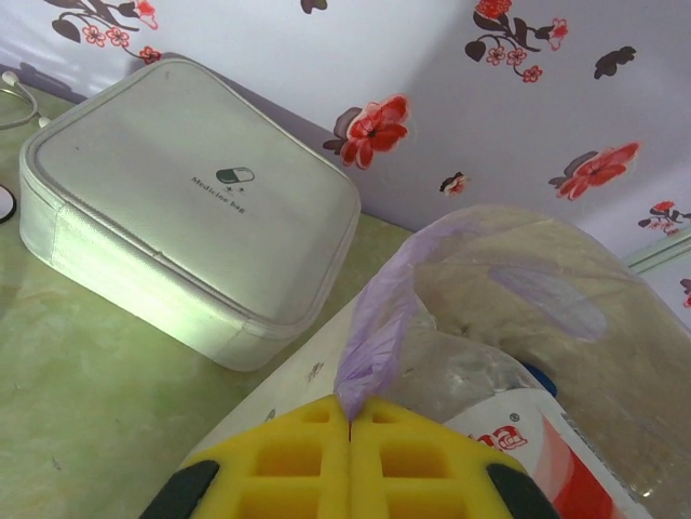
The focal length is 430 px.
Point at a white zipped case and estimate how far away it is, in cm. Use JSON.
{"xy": [184, 204], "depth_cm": 34.8}
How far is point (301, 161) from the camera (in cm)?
45.5
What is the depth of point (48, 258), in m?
0.34
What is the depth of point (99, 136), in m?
0.34
